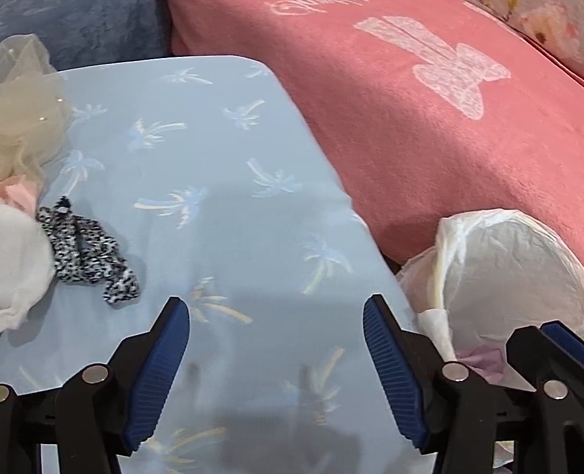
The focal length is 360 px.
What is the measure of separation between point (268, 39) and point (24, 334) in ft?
1.45

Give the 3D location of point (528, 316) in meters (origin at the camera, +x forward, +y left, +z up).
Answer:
(0.378, -0.298, -0.106)

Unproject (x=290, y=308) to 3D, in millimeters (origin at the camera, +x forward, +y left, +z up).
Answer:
(242, 1, -48)

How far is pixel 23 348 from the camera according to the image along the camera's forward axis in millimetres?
177

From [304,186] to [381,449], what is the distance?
21.5cm

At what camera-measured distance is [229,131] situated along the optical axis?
32.2cm

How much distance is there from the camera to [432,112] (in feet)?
1.20

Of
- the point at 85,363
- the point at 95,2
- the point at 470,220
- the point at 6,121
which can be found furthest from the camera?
the point at 95,2

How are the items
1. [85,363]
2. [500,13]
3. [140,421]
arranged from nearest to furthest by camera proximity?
1. [140,421]
2. [85,363]
3. [500,13]

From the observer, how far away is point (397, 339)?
0.10 meters

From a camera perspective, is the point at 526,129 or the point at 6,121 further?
the point at 526,129

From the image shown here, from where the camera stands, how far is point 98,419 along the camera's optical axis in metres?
0.06

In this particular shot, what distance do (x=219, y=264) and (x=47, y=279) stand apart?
0.12 m

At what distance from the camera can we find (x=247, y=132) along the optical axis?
0.33 meters

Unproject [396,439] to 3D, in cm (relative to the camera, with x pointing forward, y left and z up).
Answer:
(20.4, -6.9, -13.4)

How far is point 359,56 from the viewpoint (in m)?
0.39

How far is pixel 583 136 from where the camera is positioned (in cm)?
45.6

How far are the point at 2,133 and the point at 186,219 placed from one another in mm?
173

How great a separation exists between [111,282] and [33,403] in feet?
0.48

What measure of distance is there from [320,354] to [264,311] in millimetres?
47

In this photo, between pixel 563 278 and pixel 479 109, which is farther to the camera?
pixel 479 109

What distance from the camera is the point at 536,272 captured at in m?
0.36

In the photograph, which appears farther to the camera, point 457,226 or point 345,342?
point 457,226
